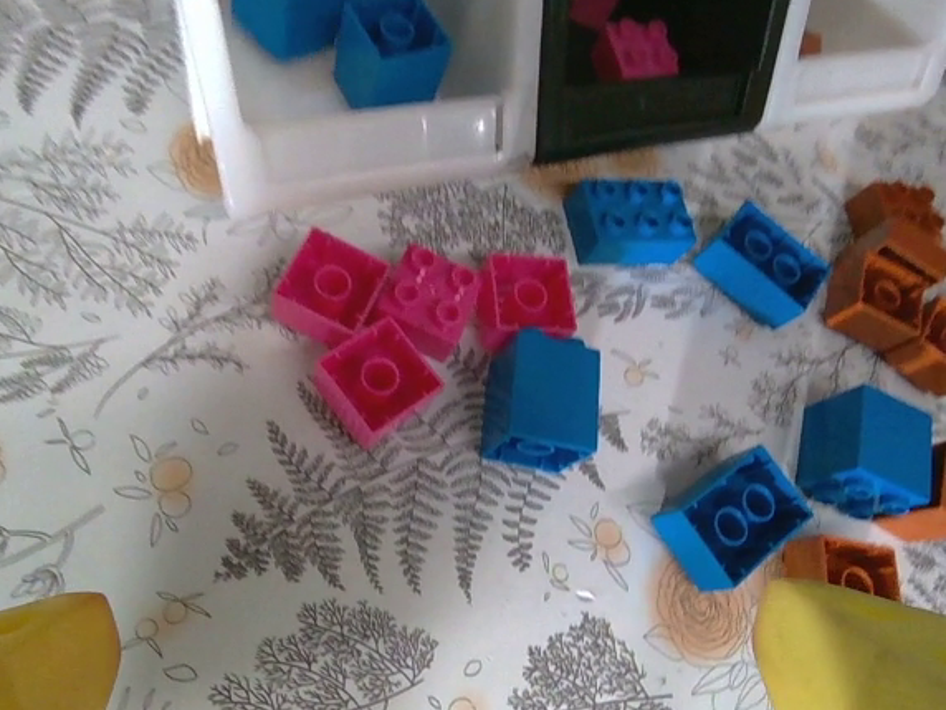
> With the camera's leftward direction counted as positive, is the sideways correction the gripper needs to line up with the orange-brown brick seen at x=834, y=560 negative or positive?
negative
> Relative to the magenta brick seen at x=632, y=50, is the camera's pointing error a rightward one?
no
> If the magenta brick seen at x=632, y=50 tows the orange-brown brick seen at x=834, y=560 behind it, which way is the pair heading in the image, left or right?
left
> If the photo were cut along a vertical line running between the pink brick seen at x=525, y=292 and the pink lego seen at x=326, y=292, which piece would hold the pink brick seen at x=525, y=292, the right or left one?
right
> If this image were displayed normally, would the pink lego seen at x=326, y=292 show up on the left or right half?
left
